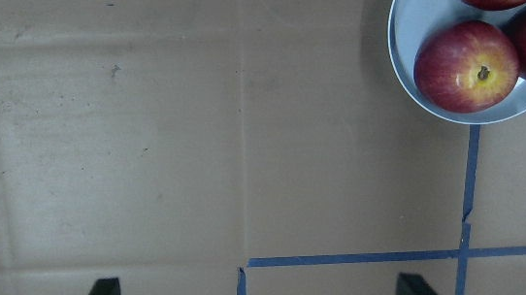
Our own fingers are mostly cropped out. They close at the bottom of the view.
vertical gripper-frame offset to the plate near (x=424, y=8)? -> Up: 13.9 centimeters.
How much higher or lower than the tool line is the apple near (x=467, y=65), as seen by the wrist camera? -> Up: 8.5 centimeters.
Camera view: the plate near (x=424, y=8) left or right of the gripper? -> Right.
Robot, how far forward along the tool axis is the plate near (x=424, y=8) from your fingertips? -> Approx. 27.5 centimeters.
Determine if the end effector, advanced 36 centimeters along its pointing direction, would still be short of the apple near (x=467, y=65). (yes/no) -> No.
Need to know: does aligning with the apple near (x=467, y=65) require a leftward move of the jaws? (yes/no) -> No.
